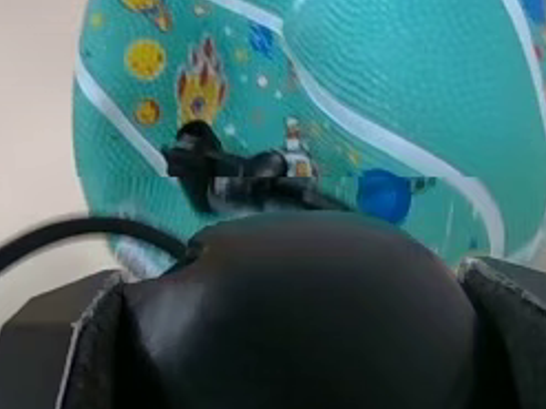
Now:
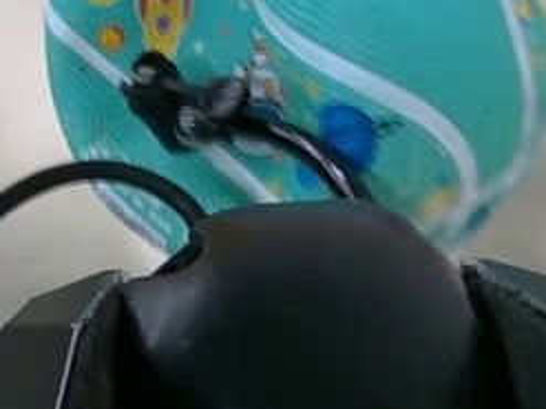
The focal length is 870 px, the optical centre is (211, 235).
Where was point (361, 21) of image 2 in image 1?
[398, 91]
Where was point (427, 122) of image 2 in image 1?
[461, 186]
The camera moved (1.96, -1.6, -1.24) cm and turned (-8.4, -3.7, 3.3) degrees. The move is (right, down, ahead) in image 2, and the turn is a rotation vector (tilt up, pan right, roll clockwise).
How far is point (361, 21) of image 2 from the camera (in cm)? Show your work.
In image 1: (398, 91)
Lens distortion: small
With the camera's turn undone = (398, 91) rotated by (8.4, 3.7, -3.3) degrees = (453, -61)
Disparity in x = 453 - 361 = 92 px
Pixels from centre = 453 - 211 = 242 px
Depth = (focal length × move right - pixels from centre × move ahead) / disparity = (870 × 1.96 - 242 × (-1.24)) / 92 = (1705.2 - (-300.08)) / 92 = 2005.28 / 92 = 21.8 cm
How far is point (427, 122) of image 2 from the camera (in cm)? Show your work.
In image 1: (461, 186)
Lens distortion: small
With the camera's turn undone = (461, 186) rotated by (8.4, 3.7, -3.3) degrees = (522, 37)
Disparity in x = 522 - 427 = 95 px
Pixels from centre = 522 - 211 = 311 px
Depth = (focal length × move right - pixels from centre × move ahead) / disparity = (870 × 1.96 - 311 × (-1.24)) / 95 = (1705.2 - (-385.64)) / 95 = 2090.84 / 95 = 22.0 cm
